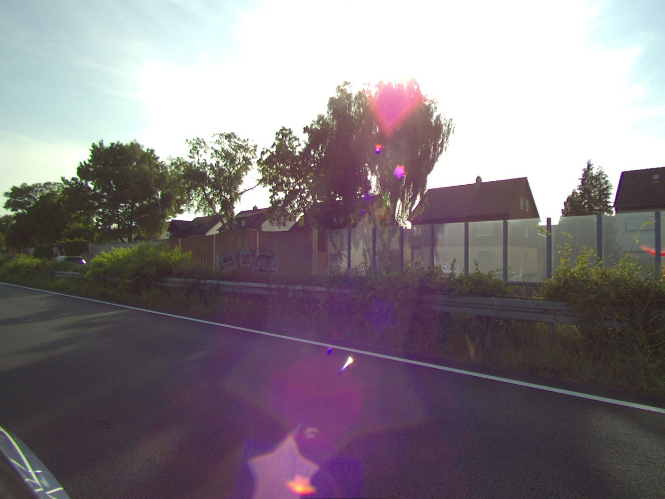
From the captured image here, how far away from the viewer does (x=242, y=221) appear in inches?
2712

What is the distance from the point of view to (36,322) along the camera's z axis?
9973 mm

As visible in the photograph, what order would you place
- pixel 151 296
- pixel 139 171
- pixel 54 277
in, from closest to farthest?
pixel 151 296 → pixel 54 277 → pixel 139 171

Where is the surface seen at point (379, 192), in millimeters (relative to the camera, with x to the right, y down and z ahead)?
(3320, -3883, 28825)

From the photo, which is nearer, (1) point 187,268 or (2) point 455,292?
(2) point 455,292

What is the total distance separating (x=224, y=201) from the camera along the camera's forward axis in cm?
3973

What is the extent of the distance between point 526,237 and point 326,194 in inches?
927

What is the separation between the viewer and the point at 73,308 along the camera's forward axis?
41.3 feet

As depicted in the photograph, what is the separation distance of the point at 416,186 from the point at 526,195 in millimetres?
21599

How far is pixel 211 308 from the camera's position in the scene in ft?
36.7

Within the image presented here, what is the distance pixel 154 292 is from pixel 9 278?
70.8ft

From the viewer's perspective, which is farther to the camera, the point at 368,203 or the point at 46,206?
the point at 46,206

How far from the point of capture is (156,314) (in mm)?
10947

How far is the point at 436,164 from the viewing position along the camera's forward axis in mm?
26673

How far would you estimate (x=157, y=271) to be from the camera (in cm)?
1433

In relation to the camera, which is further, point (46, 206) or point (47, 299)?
point (46, 206)

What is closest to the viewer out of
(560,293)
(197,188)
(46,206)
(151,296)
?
(560,293)

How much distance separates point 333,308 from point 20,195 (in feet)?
298

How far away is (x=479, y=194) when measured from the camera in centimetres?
4433

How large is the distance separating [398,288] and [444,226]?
3836 cm

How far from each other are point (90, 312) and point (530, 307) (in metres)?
10.8

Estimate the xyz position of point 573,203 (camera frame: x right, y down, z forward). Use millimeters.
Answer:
(18829, -3482, 31579)

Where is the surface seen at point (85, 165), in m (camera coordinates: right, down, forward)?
(-32.78, -10.86, 56.65)
